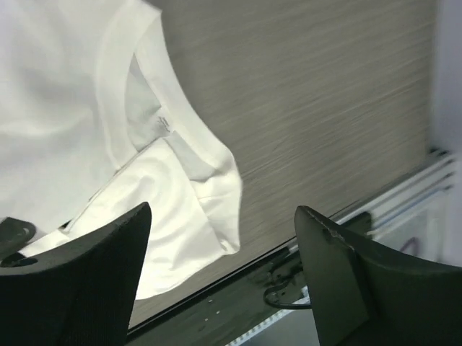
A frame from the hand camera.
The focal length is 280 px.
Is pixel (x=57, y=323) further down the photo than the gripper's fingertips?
yes
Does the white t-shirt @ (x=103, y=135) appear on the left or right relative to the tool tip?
left
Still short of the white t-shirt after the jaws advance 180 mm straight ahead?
no
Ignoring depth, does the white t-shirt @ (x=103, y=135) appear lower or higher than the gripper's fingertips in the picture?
higher
